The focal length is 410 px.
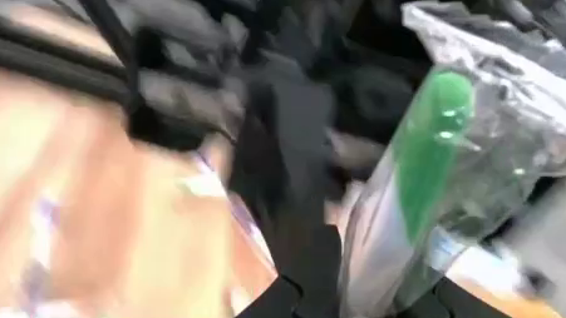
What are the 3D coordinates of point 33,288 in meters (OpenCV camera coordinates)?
(-0.182, 0.095, 0.307)

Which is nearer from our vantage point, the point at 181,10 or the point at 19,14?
the point at 19,14

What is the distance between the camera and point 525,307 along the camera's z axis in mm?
408

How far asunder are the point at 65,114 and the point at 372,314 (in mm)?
471

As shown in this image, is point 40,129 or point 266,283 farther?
point 40,129

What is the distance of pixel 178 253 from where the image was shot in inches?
15.09

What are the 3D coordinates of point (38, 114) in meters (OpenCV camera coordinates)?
(-0.256, -0.046, 0.446)

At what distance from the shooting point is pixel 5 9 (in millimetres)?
541

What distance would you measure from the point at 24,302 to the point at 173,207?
156 mm

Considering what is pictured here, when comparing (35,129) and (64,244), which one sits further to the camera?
(35,129)

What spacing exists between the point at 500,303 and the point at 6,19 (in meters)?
0.653

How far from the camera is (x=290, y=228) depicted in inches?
4.88

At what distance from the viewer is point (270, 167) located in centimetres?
14.2

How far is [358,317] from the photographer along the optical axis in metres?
0.073

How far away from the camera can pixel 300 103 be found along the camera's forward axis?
141mm

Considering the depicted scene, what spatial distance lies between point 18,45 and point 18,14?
8.3 cm

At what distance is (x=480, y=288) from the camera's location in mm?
397
